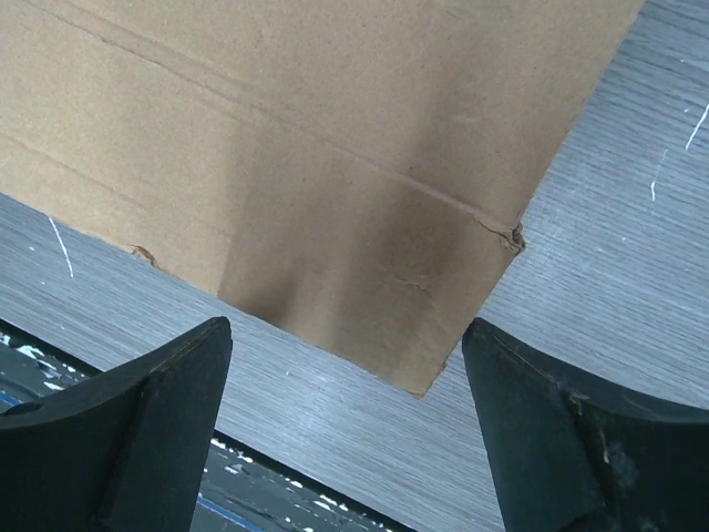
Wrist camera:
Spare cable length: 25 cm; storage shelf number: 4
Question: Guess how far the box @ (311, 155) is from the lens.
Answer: 118 mm

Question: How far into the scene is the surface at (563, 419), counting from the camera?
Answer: 79 mm

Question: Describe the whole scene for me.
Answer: A piece of brown cardboard with creases and slightly torn edges lies on a grey, wood-grained surface with a few white scratches. Two dark gripper fingers reach in from the bottom corners, on either side of the cardboard's nearest corner. A dark, worn strip with pale marks and a thin blue line runs along the bottom left.

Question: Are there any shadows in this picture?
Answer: Yes, soft shadows fall across the middle of the cardboard.

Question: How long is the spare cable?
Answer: The spare cable is 25 cm long.

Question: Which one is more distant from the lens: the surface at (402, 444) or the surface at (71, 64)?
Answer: the surface at (402, 444)

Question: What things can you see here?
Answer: I can see brown cardboard, a grey wood-grained surface, two dark gripper fingers and a dark, worn strip with a blue line.

